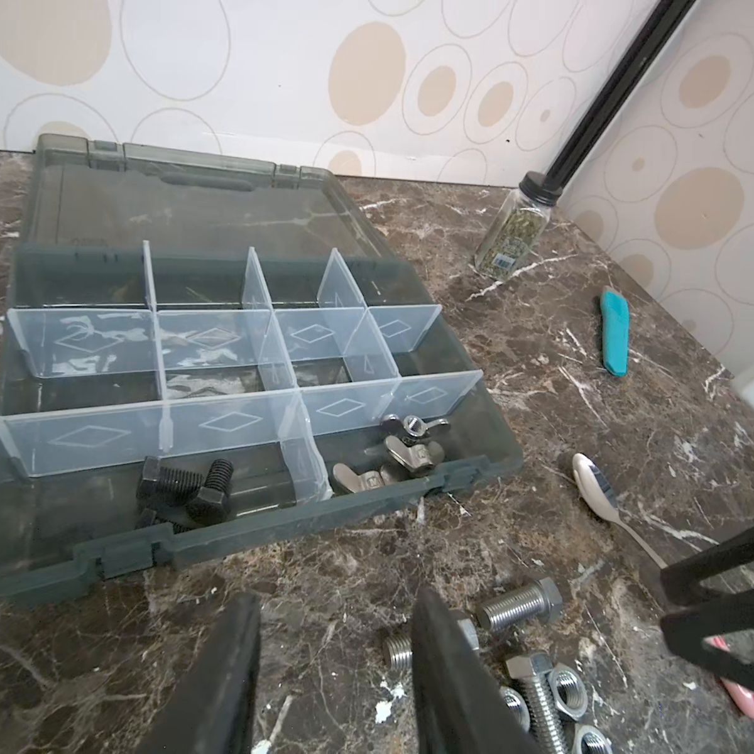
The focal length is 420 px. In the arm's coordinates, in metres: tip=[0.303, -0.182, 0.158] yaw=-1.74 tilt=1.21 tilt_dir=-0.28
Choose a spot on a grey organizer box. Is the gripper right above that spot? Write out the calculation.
Grey organizer box: at (239, 359)
Where the gripper would land: (235, 705)
Offset right in the picture: about -0.027 m
Offset up in the picture: about 0.190 m
Picture right, in the arm's axes = (cos(yaw), sin(yaw)) = (cos(-1.74), sin(-1.74)) = (-0.168, -0.986)
Picture up, in the arm's axes = (-sin(yaw), cos(yaw)) = (0.986, -0.168)
Move = offset right * picture right + offset up * picture up = -0.027 * (-0.168, -0.986) + 0.190 * (0.986, -0.168) = (0.192, -0.005) m
New position = tip + move = (0.303, -0.182) + (0.192, -0.005) = (0.495, -0.187) m
Length of the move = sqrt(0.192^2 + (-0.005)^2) = 0.192 m
Lined up (within 0.02 m)? 0.192 >= 0.02, so no
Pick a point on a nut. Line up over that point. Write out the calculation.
Nut: at (570, 695)
Where the gripper would land: (235, 705)
Offset right in the picture: about 0.190 m
Offset up in the picture: about 0.008 m
Picture right, in the arm's axes = (cos(yaw), sin(yaw)) = (cos(-1.74), sin(-1.74)) = (-0.168, -0.986)
Picture up, in the arm's axes = (-sin(yaw), cos(yaw)) = (0.986, -0.168)
Move = offset right * picture right + offset up * picture up = 0.190 * (-0.168, -0.986) + 0.008 * (0.986, -0.168) = (-0.024, -0.189) m
New position = tip + move = (0.303, -0.182) + (-0.024, -0.189) = (0.279, -0.371) m
Length of the move = sqrt((-0.024)^2 + (-0.189)^2) = 0.191 m
Lined up before moving (within 0.02 m)? 0.191 >= 0.02, so no
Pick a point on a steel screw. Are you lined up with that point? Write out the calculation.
Steel screw: at (536, 598)
Where the gripper would land: (235, 705)
Offset right in the picture: about 0.173 m
Offset up in the picture: about 0.052 m
Picture right, in the arm's axes = (cos(yaw), sin(yaw)) = (cos(-1.74), sin(-1.74)) = (-0.168, -0.986)
Picture up, in the arm's axes = (-sin(yaw), cos(yaw)) = (0.986, -0.168)
Move = offset right * picture right + offset up * picture up = 0.173 * (-0.168, -0.986) + 0.052 * (0.986, -0.168) = (0.022, -0.179) m
New position = tip + move = (0.303, -0.182) + (0.022, -0.179) = (0.325, -0.361) m
Length of the move = sqrt(0.022^2 + (-0.179)^2) = 0.180 m
Lined up (within 0.02 m)? 0.180 >= 0.02, so no
